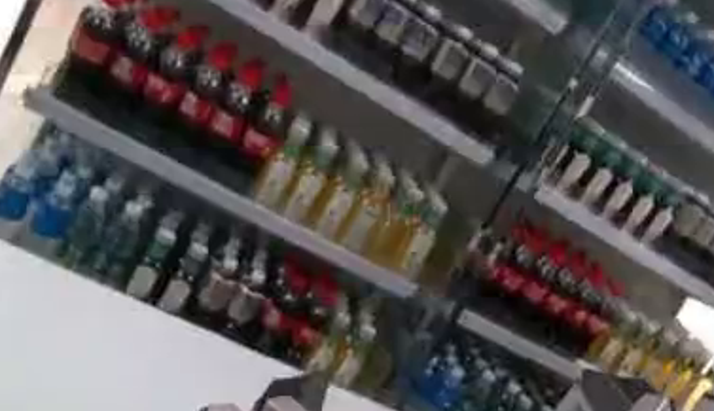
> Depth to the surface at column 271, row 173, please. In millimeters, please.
The camera is 1365 millimeters from the surface at column 271, row 173.
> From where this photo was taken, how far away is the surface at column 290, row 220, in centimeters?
That's 139.1 centimeters.
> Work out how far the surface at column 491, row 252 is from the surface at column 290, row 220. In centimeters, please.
Around 44.2 centimeters.
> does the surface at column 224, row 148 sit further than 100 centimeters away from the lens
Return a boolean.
true
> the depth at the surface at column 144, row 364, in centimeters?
Roughly 53.3 centimeters from the viewpoint.
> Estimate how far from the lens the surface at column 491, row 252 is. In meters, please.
Its depth is about 1.319 meters.
